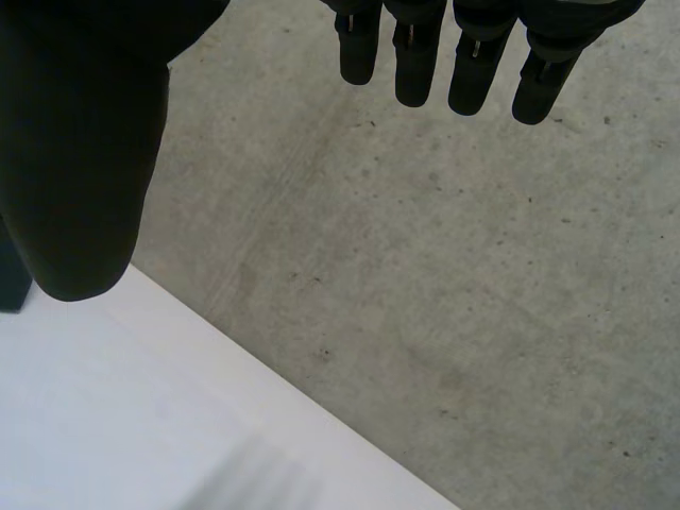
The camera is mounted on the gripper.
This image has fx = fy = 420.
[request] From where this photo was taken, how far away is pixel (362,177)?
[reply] 0.667 m
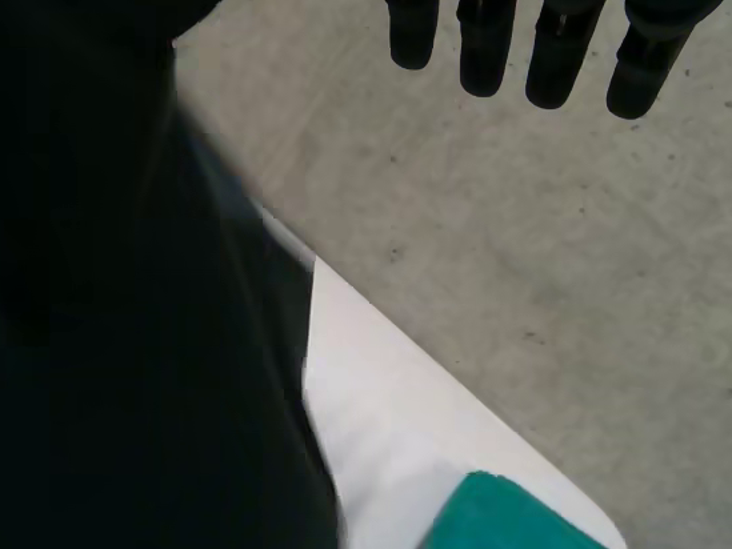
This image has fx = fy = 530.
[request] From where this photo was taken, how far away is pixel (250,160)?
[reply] 0.745 m
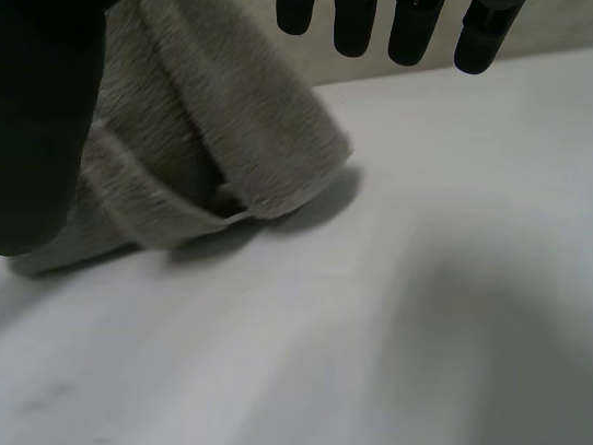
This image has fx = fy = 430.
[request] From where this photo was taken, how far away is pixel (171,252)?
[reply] 0.340 m
